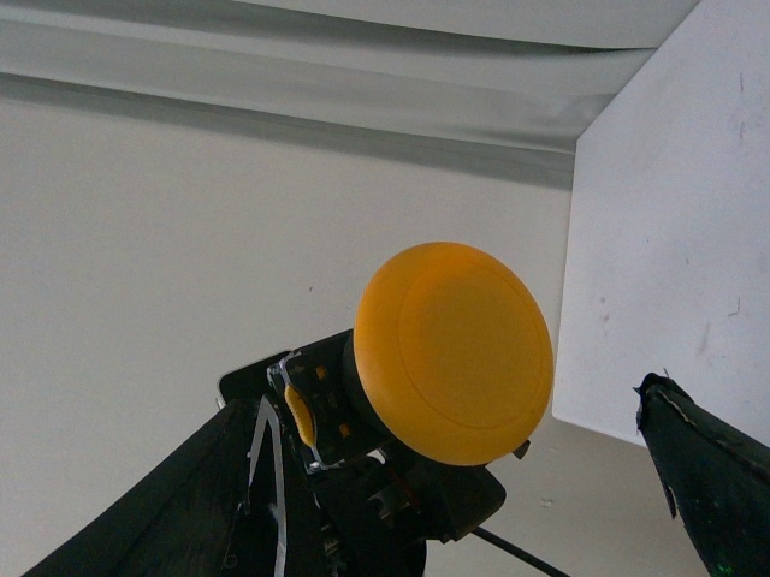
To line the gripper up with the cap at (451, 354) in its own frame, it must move 1 inch up.
